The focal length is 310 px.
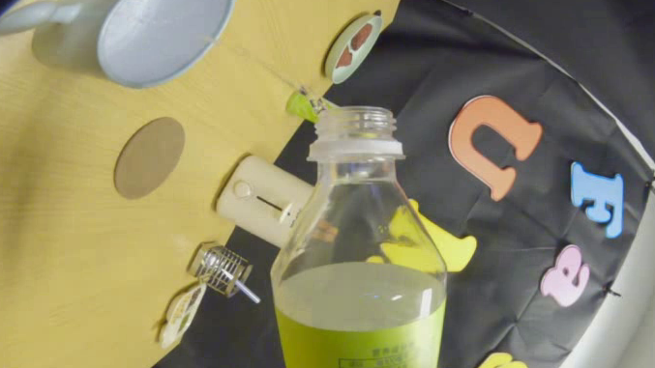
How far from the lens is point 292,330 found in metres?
0.09

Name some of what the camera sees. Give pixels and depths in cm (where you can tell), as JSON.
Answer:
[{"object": "cream cylinder", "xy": [261, 198]}, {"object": "light blue cup", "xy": [146, 18]}, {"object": "small round dish", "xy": [354, 46], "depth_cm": 71.8}, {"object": "round brown coaster", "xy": [150, 156], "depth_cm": 36.8}, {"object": "pale wooden table", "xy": [30, 261]}, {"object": "small wire whisk", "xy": [223, 269]}]

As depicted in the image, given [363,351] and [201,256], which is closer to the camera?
[363,351]

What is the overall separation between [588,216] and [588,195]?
9.1 cm

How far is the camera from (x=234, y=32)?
1.170ft

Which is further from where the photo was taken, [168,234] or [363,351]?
[168,234]

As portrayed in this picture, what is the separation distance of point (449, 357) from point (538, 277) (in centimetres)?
43.3

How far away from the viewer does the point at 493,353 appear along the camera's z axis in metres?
0.78

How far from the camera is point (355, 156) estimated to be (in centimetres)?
10.4

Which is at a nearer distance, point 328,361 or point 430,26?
point 328,361

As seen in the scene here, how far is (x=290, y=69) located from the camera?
61.0 centimetres

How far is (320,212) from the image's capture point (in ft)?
0.34

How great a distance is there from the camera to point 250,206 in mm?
517

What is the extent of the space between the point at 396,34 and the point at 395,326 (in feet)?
3.28

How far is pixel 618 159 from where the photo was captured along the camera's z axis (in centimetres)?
85.4

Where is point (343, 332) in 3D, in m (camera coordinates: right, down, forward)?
(0.004, 0.050, 0.082)

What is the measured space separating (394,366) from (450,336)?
0.93 meters

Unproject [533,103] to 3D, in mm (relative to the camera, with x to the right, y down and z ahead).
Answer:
(664, -356, 855)
